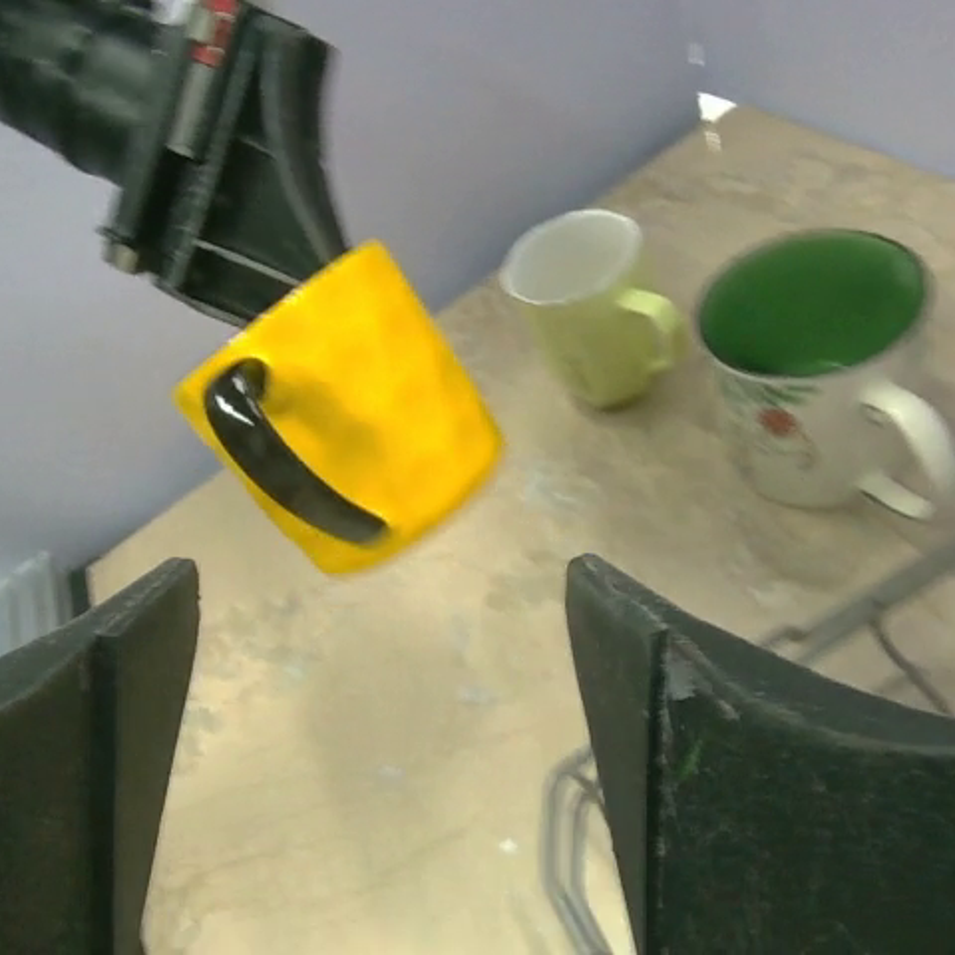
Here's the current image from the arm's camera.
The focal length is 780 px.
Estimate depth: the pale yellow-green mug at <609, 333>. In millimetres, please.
~467 millimetres.

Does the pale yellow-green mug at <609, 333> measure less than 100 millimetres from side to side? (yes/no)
Yes.

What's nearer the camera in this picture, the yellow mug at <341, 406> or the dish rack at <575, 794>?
The yellow mug.

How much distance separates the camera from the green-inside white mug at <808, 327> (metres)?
~0.441 metres.

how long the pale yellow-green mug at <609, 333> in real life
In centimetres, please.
~12.4 centimetres.

